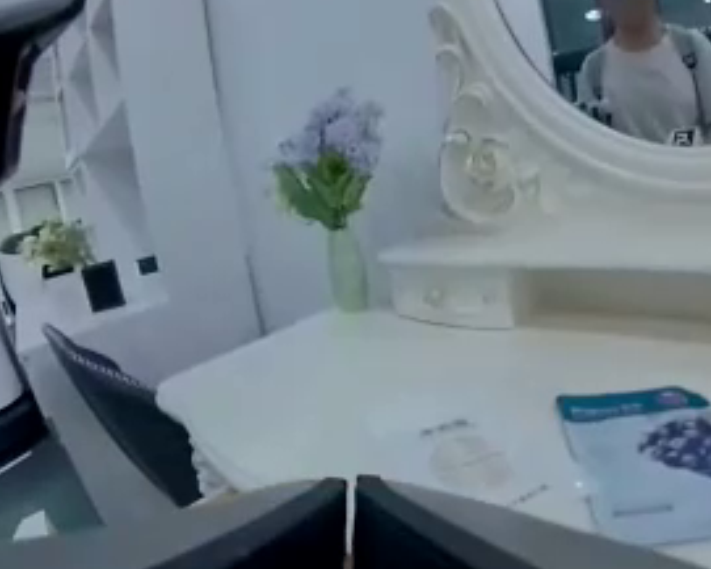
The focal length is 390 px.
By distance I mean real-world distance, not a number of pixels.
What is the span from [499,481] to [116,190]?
1.553 meters

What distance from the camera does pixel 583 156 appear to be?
0.404 metres

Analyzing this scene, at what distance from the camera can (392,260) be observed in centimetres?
49.8

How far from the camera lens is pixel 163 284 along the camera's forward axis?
3.040 ft

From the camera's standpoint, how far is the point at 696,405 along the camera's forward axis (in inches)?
8.86

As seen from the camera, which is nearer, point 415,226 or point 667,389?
point 667,389

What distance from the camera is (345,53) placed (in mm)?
635

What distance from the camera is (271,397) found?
1.234 feet

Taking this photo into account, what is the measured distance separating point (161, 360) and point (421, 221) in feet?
2.398

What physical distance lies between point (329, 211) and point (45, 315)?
1023 mm

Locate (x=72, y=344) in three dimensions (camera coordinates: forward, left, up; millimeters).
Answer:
(502, 412, -88)

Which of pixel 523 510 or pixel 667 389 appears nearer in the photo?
pixel 523 510

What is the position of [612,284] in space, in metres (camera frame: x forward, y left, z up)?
(0.420, -0.304, 0.000)

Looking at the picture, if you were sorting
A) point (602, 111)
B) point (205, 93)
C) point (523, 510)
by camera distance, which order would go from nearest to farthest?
1. point (523, 510)
2. point (602, 111)
3. point (205, 93)

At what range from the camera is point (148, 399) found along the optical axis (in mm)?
486

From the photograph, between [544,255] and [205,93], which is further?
[205,93]

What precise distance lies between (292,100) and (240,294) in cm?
53.8

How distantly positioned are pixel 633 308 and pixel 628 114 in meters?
0.227

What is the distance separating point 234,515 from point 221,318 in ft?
3.310

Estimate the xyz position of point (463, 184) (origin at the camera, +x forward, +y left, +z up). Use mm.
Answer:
(529, -149, 139)

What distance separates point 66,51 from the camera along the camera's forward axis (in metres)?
1.176

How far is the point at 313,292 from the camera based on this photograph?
906 millimetres

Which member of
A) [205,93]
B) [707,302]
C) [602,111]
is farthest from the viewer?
[205,93]
